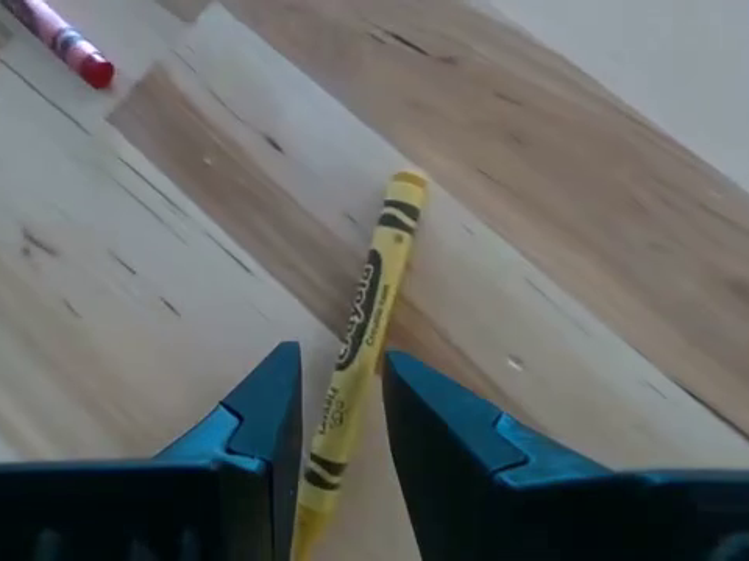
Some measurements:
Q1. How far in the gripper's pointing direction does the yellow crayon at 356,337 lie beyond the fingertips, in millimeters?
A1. 8

